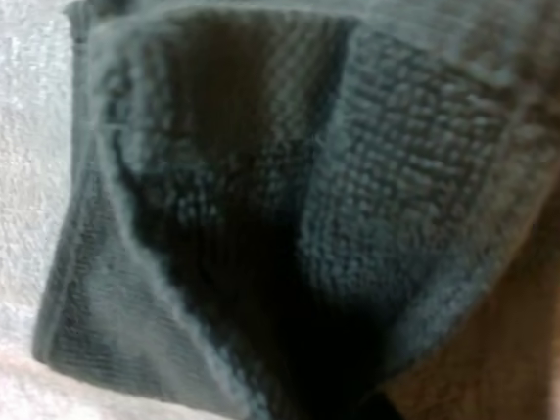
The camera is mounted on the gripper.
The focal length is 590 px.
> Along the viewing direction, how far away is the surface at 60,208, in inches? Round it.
9
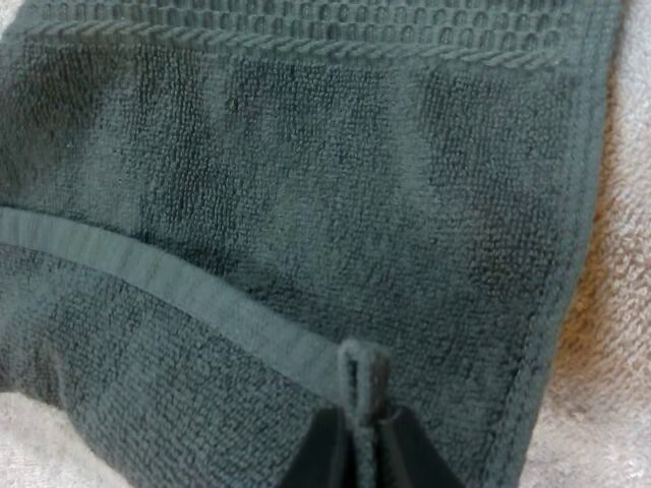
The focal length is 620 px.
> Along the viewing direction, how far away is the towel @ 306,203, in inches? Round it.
6
